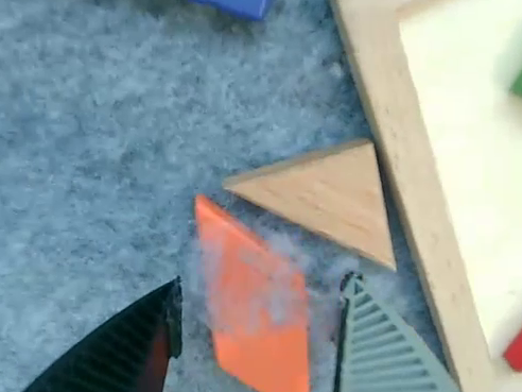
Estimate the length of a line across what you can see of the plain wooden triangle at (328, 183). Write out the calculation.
Real size ≈ 2.1 cm
Endpoints: (307, 229), (348, 142)
Apparent size = √((348 - 307)² + (229 - 142)²) = 96 px
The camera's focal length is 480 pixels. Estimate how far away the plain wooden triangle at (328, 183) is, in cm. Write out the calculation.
Depth = focal length × real size / apparent size = 480 × 2.1 / 96 = 10.5 cm
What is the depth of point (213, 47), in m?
0.103
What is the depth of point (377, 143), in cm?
10.6
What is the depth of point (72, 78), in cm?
10.6
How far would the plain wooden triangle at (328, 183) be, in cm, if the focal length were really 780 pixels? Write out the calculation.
Depth = focal length × real size / apparent size = 780 × 2.1 / 96 = 17.1 cm
